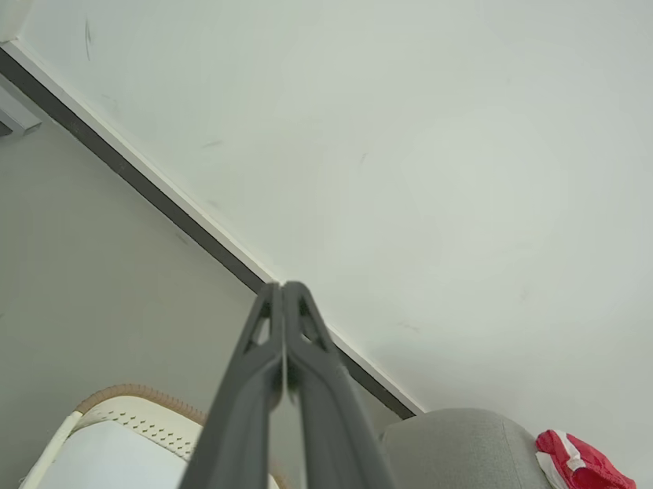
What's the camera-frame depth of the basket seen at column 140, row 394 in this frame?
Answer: 36.8 cm
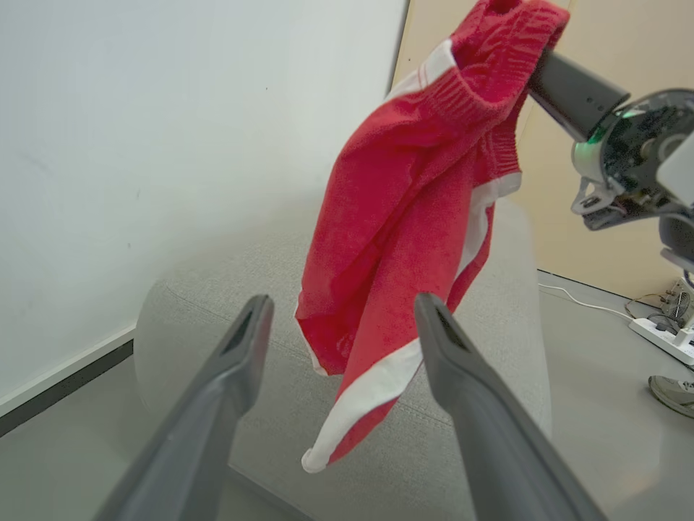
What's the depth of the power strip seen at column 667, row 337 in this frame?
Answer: 117.5 cm
